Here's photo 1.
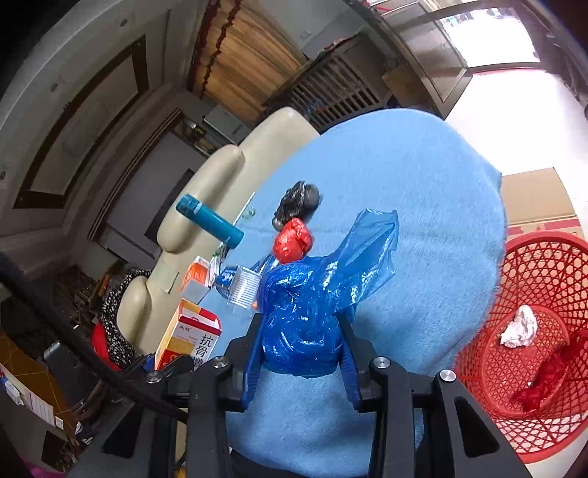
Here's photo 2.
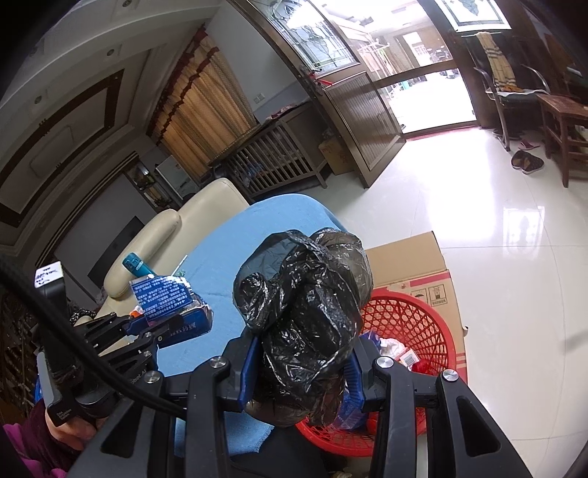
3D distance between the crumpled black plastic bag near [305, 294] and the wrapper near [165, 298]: 0.175 m
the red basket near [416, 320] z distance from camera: 0.276 m
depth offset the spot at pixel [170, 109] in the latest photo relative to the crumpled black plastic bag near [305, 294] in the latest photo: 2.599 m
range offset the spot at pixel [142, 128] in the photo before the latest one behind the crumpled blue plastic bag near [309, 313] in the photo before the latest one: 2.810 m
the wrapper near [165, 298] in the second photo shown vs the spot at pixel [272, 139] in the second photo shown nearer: the wrapper near [165, 298] in the second photo shown
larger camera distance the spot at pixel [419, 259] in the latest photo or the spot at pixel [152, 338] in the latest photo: the spot at pixel [419, 259] in the latest photo
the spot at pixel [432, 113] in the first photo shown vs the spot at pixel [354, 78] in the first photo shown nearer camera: the spot at pixel [432, 113] in the first photo shown
